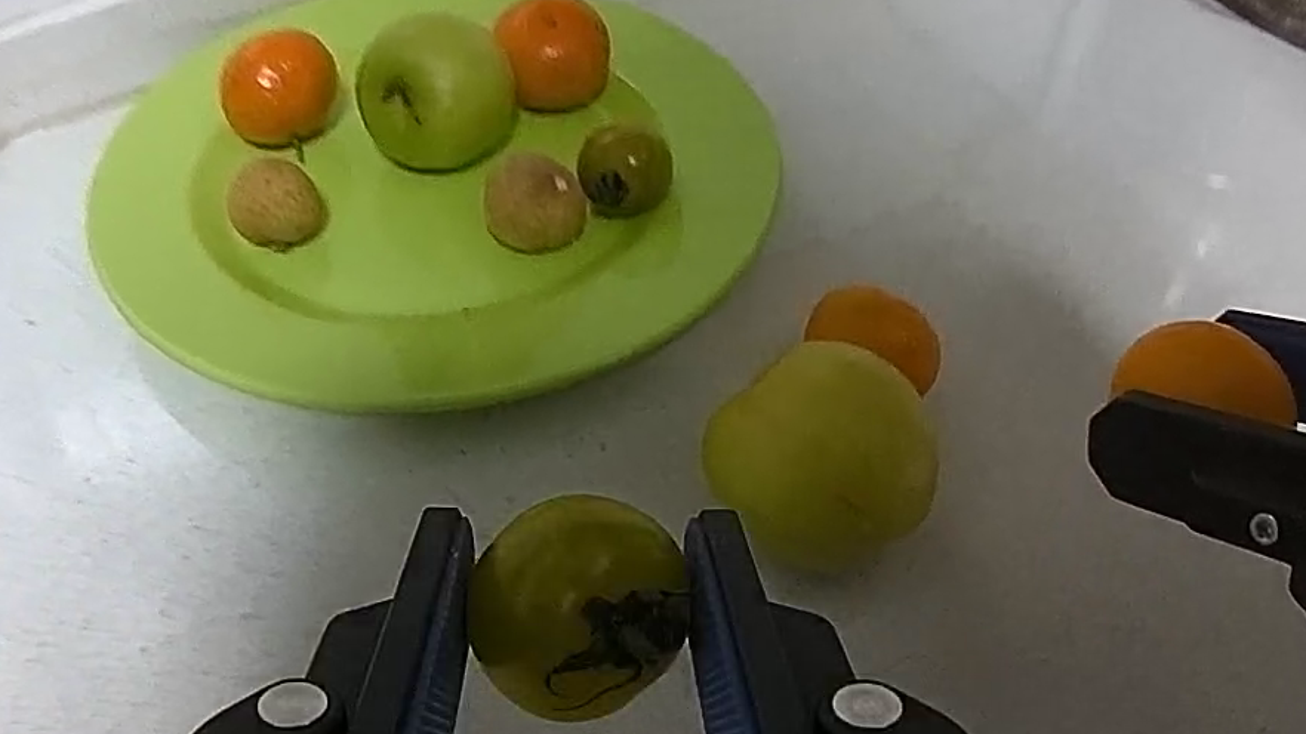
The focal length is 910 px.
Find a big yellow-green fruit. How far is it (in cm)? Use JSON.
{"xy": [575, 605], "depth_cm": 10.4}
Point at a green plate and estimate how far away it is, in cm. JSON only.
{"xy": [403, 305], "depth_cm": 25.0}
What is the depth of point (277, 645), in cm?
18.3
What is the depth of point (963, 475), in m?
0.219
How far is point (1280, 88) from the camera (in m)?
0.400
